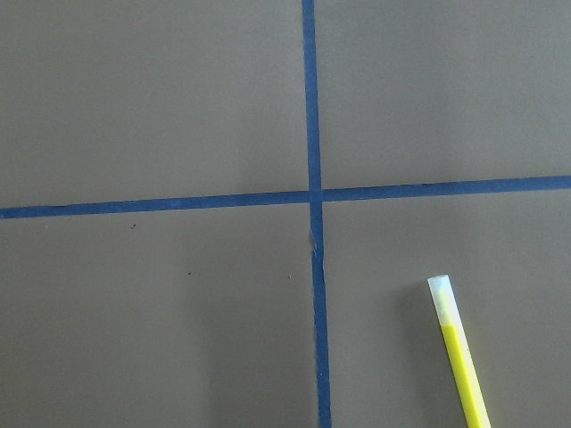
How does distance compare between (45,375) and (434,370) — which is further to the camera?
(45,375)

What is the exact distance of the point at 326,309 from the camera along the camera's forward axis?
334 mm

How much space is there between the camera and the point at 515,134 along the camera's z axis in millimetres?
323

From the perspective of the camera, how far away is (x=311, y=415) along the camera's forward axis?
1.086 ft

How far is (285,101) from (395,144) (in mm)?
99

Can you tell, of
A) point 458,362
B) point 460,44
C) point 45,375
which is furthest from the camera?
point 45,375

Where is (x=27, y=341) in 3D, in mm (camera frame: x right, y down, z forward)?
(-232, 116, 368)

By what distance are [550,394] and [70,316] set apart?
0.396 metres

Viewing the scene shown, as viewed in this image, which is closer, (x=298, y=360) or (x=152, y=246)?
(x=298, y=360)

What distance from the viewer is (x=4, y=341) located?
1.219 ft

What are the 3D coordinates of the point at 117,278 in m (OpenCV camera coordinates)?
(-0.148, 0.058, 0.361)

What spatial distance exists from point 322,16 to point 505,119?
6.74 inches

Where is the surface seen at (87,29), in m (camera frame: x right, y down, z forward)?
(-0.183, -0.168, 0.379)

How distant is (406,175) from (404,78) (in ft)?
0.260

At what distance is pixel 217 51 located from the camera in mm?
360

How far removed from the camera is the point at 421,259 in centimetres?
32.7

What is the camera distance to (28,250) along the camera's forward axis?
1.227ft

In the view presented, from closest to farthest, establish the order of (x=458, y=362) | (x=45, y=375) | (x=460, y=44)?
1. (x=458, y=362)
2. (x=460, y=44)
3. (x=45, y=375)

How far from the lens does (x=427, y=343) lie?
0.322 meters

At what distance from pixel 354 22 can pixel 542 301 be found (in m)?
0.267

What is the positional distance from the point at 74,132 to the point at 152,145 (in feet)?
0.250

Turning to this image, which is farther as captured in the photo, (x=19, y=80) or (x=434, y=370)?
(x=19, y=80)

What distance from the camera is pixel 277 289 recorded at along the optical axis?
34.1 centimetres
